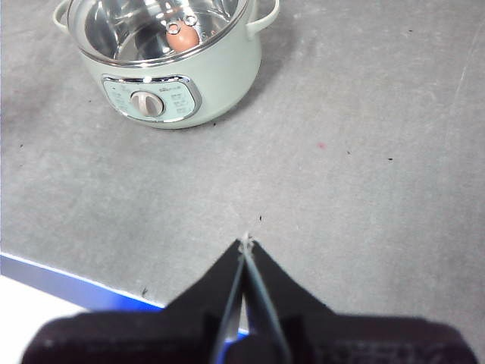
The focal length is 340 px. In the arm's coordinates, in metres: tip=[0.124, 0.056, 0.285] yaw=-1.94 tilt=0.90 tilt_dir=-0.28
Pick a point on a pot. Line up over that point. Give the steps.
Pot: at (172, 64)
Going straight down, the gripper lands at: (273, 341)
Gap right in the image ≈ -0.100 m
Gap up in the image ≈ 0.264 m
Image right, in the arm's axes = (cos(yaw), sin(yaw)) = (cos(-1.94), sin(-1.94)) = (-0.361, -0.933)
Image up, in the arm's axes = (-sin(yaw), cos(yaw)) = (0.933, -0.361)
Move = gap right × image right + gap up × image up = -0.100 × (-0.361, -0.933) + 0.264 × (0.933, -0.361) = (0.282, -0.002) m
New position = tip + move = (0.124, 0.056) + (0.282, -0.002) = (0.406, 0.054) m
Distance to move = √(0.282² + (-0.002)²) = 0.282 m
Already lined up (within 0.02 m)? 0.282 ≥ 0.02, so no
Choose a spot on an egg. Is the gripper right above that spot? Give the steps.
Egg: at (184, 39)
Going straight down, the gripper lands at: (273, 341)
Gap right in the image ≈ -0.112 m
Gap up in the image ≈ 0.378 m
Image right, in the arm's axes = (cos(yaw), sin(yaw)) = (cos(-1.94), sin(-1.94)) = (-0.361, -0.933)
Image up, in the arm's axes = (-sin(yaw), cos(yaw)) = (0.933, -0.361)
Move = gap right × image right + gap up × image up = -0.112 × (-0.361, -0.933) + 0.378 × (0.933, -0.361) = (0.393, -0.032) m
New position = tip + move = (0.124, 0.056) + (0.393, -0.032) = (0.517, 0.024) m
Distance to move = √(0.393² + (-0.032)²) = 0.394 m
Lined up (within 0.02 m)? 0.394 ≥ 0.02, so no
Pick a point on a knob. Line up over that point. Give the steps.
Knob: at (147, 102)
Going straight down, the gripper lands at: (273, 341)
Gap right in the image ≈ -0.140 m
Gap up in the image ≈ 0.247 m
Image right, in the arm's axes = (cos(yaw), sin(yaw)) = (cos(-1.94), sin(-1.94)) = (-0.361, -0.933)
Image up, in the arm's axes = (-sin(yaw), cos(yaw)) = (0.933, -0.361)
Move = gap right × image right + gap up × image up = -0.140 × (-0.361, -0.933) + 0.247 × (0.933, -0.361) = (0.281, 0.041) m
New position = tip + move = (0.124, 0.056) + (0.281, 0.041) = (0.405, 0.097) m
Distance to move = √(0.281² + 0.041²) = 0.284 m
Already lined up (within 0.02 m)? 0.284 ≥ 0.02, so no
